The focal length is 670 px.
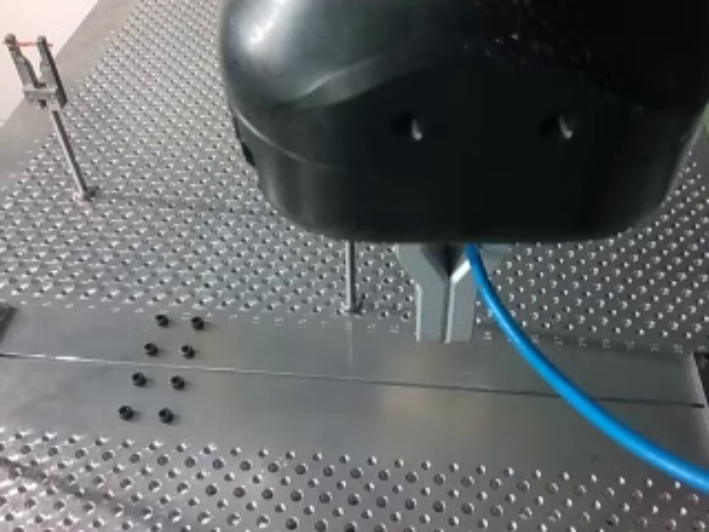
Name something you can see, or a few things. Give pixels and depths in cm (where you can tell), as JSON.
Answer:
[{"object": "blue cable", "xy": [581, 408]}, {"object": "thin post", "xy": [351, 275], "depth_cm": 56.9}, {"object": "clip post", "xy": [49, 109]}]

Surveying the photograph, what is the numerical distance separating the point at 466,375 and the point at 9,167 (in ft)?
1.715

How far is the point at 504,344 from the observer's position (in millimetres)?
561

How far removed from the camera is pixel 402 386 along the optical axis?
53.4cm

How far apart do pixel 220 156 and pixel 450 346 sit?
0.344m

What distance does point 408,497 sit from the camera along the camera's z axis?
0.471m

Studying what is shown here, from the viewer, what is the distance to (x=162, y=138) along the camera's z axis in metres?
0.764

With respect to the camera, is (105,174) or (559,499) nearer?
(559,499)

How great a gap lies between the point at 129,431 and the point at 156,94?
0.457 metres

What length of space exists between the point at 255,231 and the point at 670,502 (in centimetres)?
42.4

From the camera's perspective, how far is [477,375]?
540 millimetres

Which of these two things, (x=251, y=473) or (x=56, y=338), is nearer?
(x=251, y=473)

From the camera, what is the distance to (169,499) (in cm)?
47.4

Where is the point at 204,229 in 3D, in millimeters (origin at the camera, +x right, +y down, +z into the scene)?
(-144, -35, 662)

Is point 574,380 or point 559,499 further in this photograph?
point 574,380

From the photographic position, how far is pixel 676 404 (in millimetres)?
519

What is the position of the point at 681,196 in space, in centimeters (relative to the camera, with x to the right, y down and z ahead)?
(34.2, -7.3, 69.2)

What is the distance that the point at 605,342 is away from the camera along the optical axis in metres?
0.560
